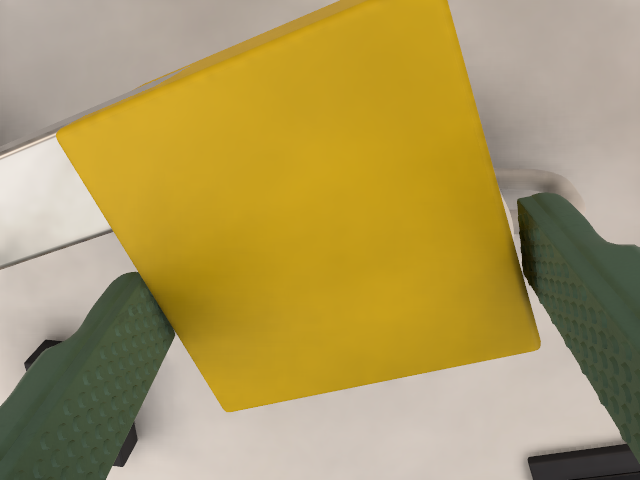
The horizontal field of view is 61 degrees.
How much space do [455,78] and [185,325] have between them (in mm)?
91

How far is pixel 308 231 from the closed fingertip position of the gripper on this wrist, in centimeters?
2.3

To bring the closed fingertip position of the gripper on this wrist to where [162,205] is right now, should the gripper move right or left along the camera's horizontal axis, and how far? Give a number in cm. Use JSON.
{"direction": "left", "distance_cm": 4.1}

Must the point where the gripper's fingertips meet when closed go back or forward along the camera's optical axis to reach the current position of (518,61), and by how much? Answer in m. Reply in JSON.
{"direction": "forward", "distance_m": 0.128}

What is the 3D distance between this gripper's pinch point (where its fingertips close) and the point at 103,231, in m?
0.06

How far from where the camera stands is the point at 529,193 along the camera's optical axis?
306mm

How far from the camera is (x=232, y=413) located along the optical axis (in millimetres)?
424

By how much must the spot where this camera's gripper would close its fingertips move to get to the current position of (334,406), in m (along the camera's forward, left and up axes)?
(0.259, -0.007, -0.116)

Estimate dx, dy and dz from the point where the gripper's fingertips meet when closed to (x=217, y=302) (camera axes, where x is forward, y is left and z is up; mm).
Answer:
(-7, 30, -8)

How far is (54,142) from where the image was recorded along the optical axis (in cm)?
13.5

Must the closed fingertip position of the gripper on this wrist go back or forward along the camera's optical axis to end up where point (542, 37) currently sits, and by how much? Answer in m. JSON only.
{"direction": "forward", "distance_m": 0.122}

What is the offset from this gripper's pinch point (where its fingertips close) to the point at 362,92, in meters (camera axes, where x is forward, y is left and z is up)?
(-0.037, -0.005, 0.037)

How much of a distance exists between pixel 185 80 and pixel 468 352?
0.09m

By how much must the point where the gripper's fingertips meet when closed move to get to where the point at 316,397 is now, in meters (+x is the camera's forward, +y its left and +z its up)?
(0.257, 0.006, -0.109)

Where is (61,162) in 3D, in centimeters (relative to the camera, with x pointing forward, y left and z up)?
(13.8, 6.5, 2.0)

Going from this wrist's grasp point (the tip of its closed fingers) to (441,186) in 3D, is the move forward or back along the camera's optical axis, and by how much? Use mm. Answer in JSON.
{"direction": "back", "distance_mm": 30}

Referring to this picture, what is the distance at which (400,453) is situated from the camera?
1.374ft

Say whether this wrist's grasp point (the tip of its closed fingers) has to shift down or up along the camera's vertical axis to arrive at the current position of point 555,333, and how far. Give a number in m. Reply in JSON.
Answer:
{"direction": "down", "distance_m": 0.052}

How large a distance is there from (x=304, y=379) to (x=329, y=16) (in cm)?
9.2

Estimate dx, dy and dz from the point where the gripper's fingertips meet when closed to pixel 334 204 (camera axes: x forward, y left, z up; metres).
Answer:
(-0.024, 0.000, 0.016)
